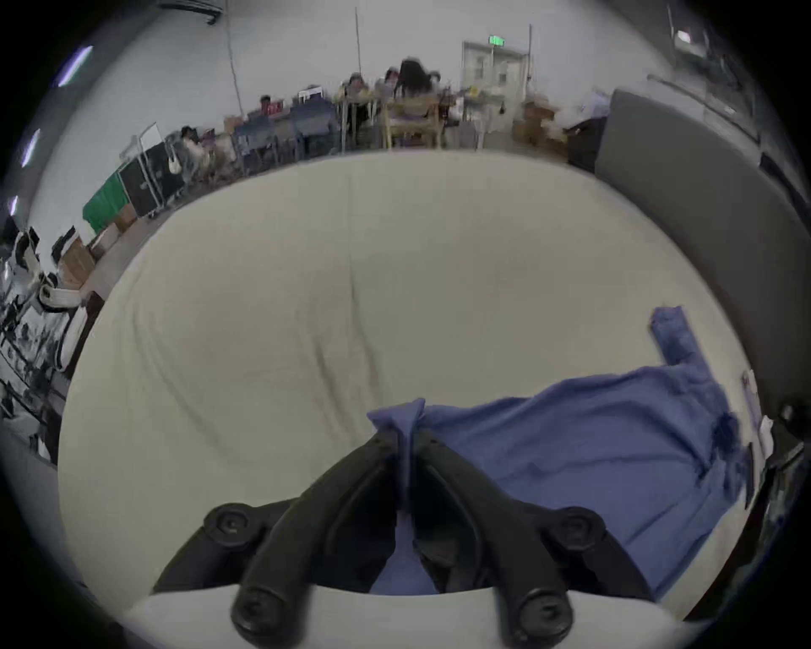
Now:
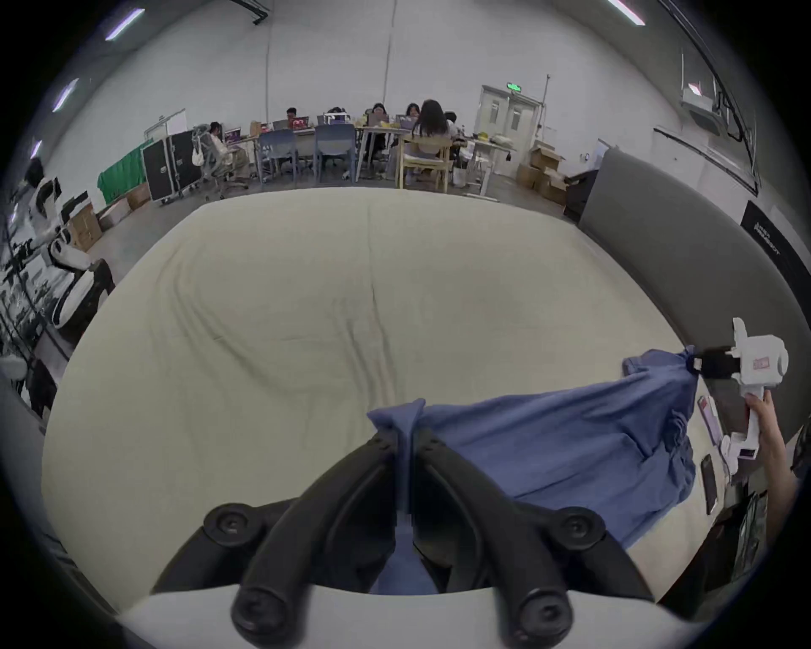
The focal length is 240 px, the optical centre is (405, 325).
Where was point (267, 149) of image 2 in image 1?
[244, 142]
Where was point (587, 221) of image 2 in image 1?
[603, 169]
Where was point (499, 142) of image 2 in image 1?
[489, 96]
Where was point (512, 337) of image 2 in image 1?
[561, 334]
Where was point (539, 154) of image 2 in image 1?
[533, 107]
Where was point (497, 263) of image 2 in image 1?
[520, 224]
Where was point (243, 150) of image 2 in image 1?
[220, 147]
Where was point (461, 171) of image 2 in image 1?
[453, 130]
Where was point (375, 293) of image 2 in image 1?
[358, 292]
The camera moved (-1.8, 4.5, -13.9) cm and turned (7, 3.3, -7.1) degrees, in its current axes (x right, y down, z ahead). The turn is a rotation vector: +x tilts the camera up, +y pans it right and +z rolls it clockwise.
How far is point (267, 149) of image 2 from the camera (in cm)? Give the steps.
Match in image 1: (244, 142)
Lens distortion: too large to triangulate
Depth by eye ≈ 215.3 cm
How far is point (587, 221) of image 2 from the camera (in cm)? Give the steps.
Match in image 1: (603, 169)
Lens distortion: too large to triangulate
Depth by eye ≈ 97.4 cm
